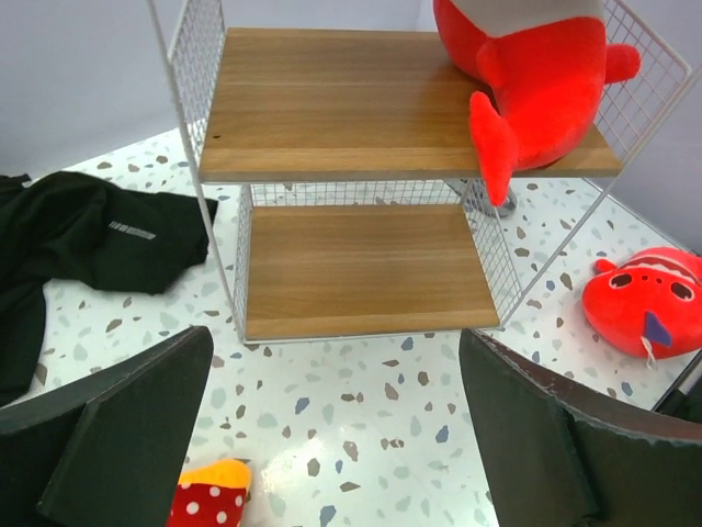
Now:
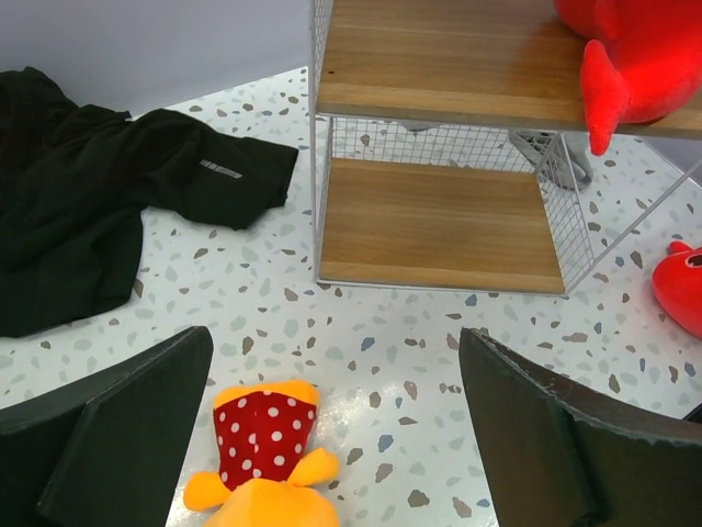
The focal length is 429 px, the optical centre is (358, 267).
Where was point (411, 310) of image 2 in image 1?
[346, 362]
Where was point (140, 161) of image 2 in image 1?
[38, 231]
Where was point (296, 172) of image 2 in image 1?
[217, 225]
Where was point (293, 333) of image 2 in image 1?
[220, 403]
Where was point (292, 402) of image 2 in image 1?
[215, 491]
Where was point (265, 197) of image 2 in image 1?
[184, 255]
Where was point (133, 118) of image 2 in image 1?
[31, 181]
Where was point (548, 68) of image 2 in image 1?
[445, 115]
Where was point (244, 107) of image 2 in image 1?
[157, 159]
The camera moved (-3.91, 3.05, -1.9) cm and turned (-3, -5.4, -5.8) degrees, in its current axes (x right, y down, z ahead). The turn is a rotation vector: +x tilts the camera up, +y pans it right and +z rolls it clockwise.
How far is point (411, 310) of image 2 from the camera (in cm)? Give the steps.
Same point in image 1: (346, 362)
Lens distortion: small
Without the rotation = (346, 362) rotated by (3, 5.4, 5.8) degrees = (378, 339)
Disparity in x = 378 - 411 = -33 px
Pixels from centre = 378 - 358 = 20 px
Depth = (focal length * move right - pixels from centre * move ahead) / disparity = (429 * (-3.91) - 20 * (-1.9)) / (-33) = (-1677.39 - (-38)) / (-33) = -1639.39 / (-33) = 49.7 cm
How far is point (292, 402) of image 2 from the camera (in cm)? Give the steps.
Same point in image 1: (215, 491)
Lens distortion: small
Without the rotation = (215, 491) rotated by (3, 5.4, 5.8) degrees = (242, 445)
Disparity in x = 242 - 292 = -50 px
Pixels from centre = 242 - 358 = -116 px
Depth = (focal length * move right - pixels from centre * move ahead) / disparity = (429 * (-3.91) - (-116) * (-1.9)) / (-50) = (-1677.39 - 220.4) / (-50) = -1897.79 / (-50) = 38.0 cm
